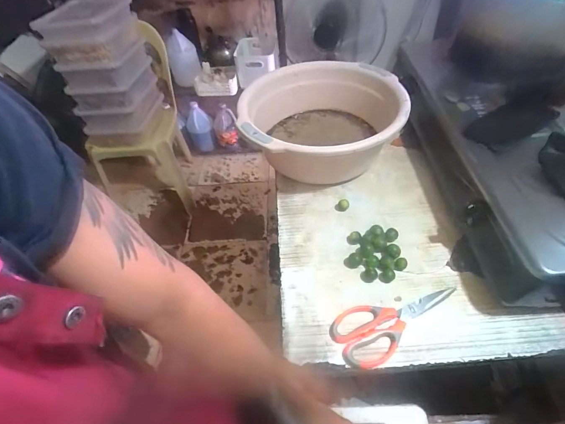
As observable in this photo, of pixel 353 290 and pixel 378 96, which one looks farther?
pixel 378 96

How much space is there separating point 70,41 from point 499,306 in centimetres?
143.0

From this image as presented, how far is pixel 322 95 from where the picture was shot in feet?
2.611

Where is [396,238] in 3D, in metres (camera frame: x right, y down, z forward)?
(0.203, 0.047, 0.592)

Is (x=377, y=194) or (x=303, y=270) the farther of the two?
(x=377, y=194)

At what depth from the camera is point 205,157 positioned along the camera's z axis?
2189 mm

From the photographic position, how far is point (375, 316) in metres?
0.501

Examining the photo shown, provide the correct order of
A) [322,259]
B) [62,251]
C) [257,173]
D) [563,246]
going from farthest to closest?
[257,173] > [322,259] > [563,246] > [62,251]

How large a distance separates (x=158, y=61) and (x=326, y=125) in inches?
54.64

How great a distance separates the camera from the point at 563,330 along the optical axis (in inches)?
18.44

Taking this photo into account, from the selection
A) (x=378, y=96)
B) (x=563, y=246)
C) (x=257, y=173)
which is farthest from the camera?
(x=257, y=173)

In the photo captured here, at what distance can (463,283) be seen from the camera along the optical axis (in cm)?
53.4

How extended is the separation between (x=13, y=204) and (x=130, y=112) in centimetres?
139.3

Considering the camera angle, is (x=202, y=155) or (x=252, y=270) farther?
(x=202, y=155)

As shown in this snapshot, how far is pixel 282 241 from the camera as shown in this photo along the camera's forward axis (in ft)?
2.022

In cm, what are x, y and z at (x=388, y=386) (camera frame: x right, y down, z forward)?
(15.9, 26.2, 50.0)

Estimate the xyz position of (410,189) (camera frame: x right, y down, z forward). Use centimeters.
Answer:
(26.7, -4.7, 69.5)

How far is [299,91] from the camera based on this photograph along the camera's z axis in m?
0.807

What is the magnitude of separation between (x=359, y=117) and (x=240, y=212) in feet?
3.716

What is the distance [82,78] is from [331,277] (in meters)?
1.349

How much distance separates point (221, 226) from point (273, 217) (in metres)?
0.324

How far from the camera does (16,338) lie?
17.3 cm

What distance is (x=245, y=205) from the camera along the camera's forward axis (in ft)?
6.104
